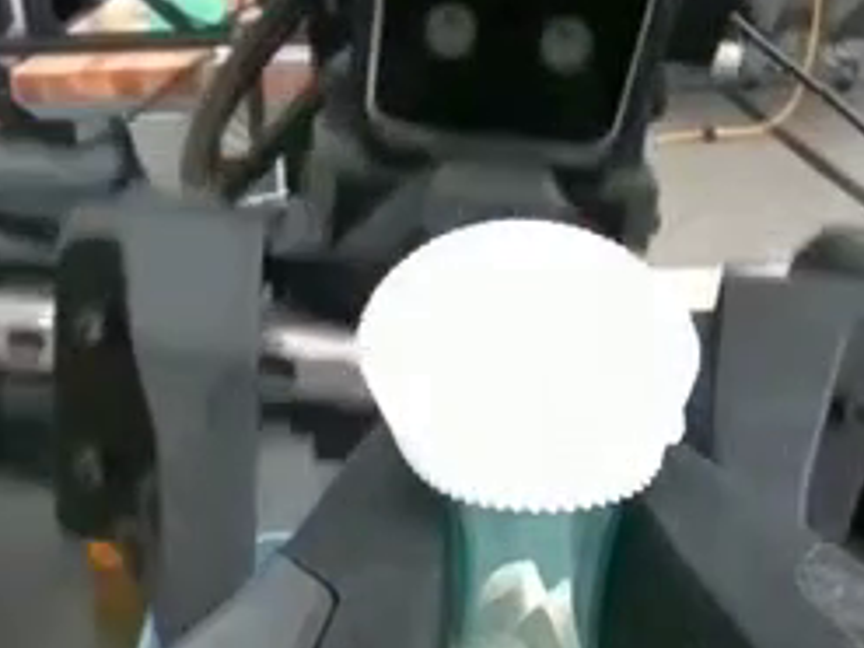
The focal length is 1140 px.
(1) how wide the white cap at (526, 331) is? Tell me briefly.
Solution: Somewhere near 24 millimetres.
(2) Guess how far the white cap at (526, 331) is from the lens. Tell me briefly.
Solution: I'd estimate 83 millimetres.
